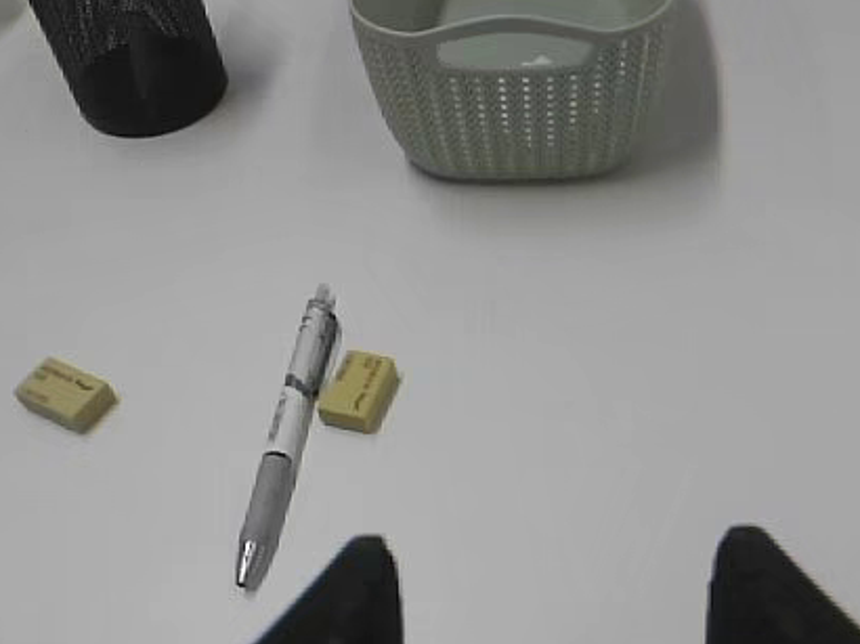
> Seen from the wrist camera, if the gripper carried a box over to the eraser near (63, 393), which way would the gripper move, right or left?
left
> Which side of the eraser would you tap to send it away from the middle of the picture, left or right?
right
